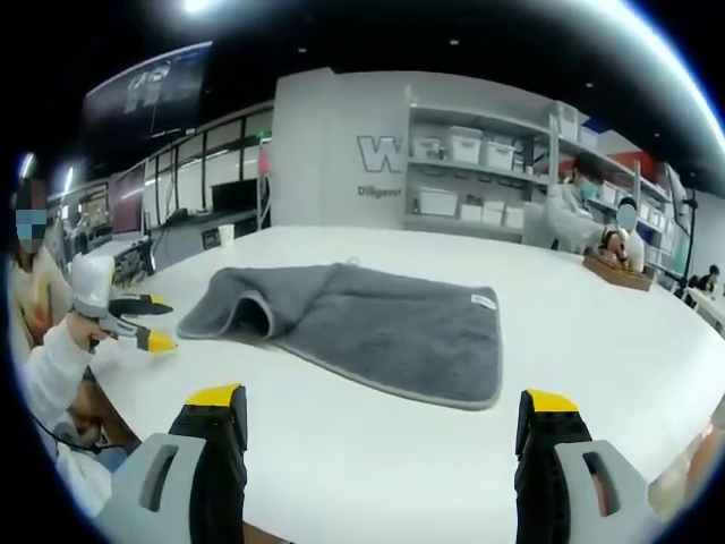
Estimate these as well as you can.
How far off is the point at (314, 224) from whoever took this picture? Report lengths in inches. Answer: 110 inches.
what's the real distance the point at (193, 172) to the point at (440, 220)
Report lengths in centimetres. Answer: 453 centimetres.
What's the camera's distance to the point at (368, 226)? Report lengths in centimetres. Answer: 285 centimetres.
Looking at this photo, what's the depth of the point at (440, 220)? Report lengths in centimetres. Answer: 224 centimetres.
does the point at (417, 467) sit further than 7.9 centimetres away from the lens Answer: Yes.
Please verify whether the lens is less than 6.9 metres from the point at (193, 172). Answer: Yes.
